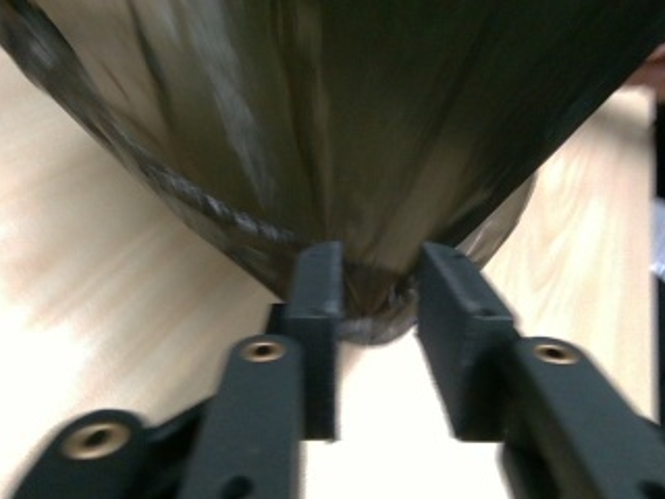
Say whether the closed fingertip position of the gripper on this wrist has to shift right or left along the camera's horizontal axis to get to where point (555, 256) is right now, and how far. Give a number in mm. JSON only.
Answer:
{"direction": "right", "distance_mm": 113}

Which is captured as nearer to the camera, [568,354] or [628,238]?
[568,354]

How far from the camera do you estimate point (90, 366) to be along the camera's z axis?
14.4 centimetres

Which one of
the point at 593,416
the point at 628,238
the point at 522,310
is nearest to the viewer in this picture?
the point at 593,416

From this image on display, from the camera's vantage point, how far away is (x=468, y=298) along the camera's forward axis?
7.9 cm

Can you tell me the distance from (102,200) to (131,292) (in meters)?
0.05

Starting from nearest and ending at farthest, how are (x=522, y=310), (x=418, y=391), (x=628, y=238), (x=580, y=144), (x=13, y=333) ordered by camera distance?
(x=13, y=333) → (x=418, y=391) → (x=522, y=310) → (x=628, y=238) → (x=580, y=144)

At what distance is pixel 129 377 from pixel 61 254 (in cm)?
5.5

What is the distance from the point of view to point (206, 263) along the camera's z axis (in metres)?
0.18

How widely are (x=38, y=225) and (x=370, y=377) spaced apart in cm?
13.7

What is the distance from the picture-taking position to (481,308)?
76mm

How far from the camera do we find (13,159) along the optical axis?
0.18 metres

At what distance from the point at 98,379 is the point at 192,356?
1.14 inches

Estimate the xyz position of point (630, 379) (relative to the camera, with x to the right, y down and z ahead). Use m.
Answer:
(0.140, 0.061, 0.207)

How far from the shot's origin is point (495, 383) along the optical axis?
0.249 feet

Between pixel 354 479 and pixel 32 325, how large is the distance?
11.6cm

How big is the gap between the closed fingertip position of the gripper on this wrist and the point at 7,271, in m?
0.13

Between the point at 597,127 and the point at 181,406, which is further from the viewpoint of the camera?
the point at 597,127

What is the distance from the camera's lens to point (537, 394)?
0.06 metres

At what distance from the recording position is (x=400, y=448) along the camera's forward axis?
157mm

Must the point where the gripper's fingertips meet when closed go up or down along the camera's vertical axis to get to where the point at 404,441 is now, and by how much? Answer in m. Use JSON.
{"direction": "down", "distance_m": 0.060}

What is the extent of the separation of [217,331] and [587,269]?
20.4 cm

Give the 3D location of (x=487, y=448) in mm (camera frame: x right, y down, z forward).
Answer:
(58, 74, 166)

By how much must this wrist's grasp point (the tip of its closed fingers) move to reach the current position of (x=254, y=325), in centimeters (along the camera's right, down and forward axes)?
(-4.1, 2.1, 5.6)

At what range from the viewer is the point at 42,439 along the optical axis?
0.422 ft

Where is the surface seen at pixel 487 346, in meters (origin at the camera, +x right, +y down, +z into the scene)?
(0.026, 0.016, 0.074)

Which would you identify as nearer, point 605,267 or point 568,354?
point 568,354
